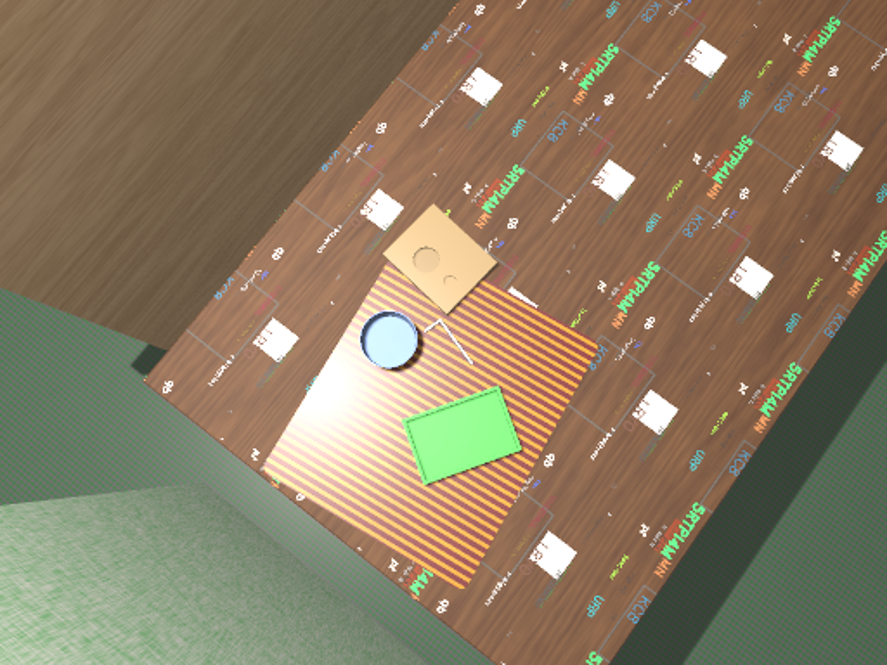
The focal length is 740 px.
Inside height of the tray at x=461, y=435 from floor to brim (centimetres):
1
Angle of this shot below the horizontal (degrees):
81
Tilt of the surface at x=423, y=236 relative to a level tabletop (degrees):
0
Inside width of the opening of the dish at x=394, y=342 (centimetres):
8
